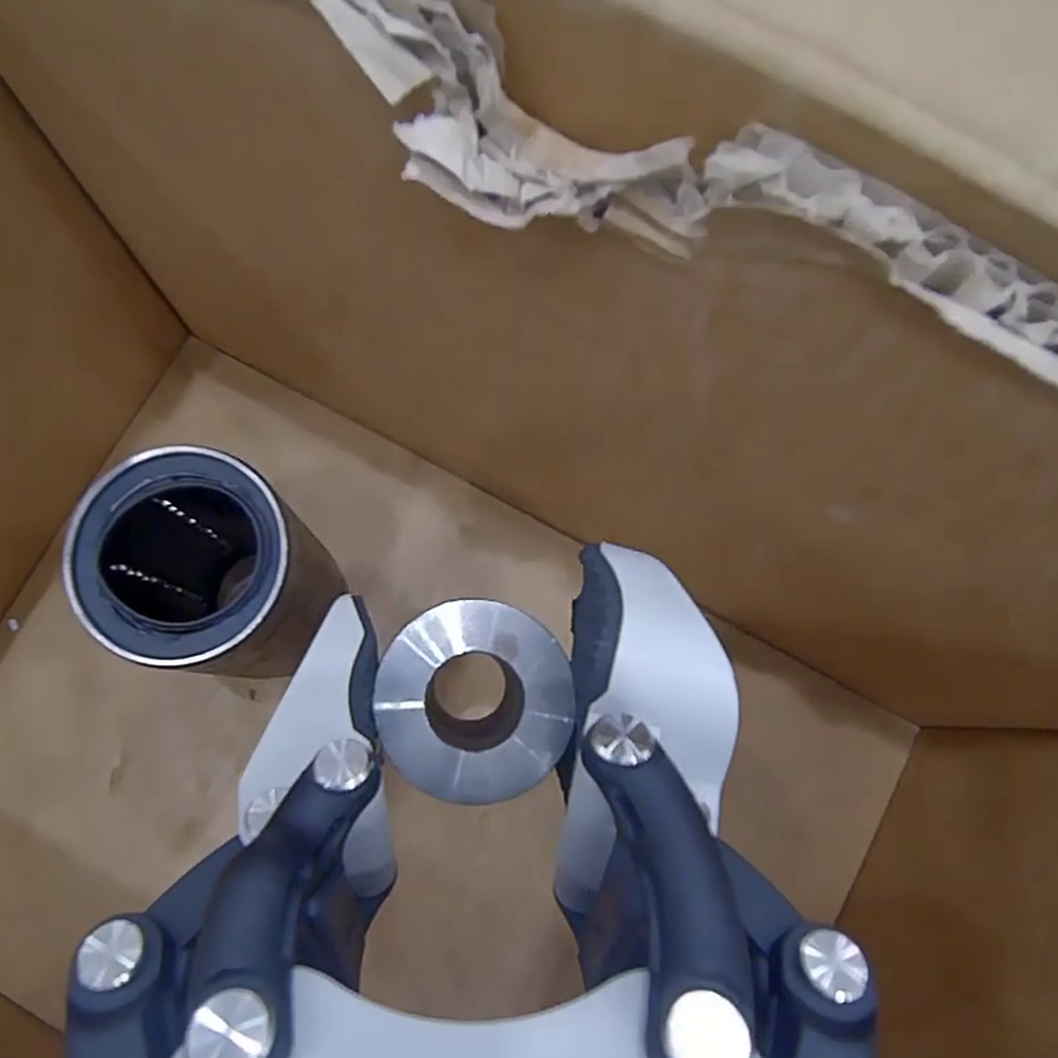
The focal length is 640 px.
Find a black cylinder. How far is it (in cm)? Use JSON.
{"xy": [191, 567], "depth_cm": 17.3}
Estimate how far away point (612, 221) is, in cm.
8.0
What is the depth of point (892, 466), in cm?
9.8
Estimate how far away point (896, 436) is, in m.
0.092
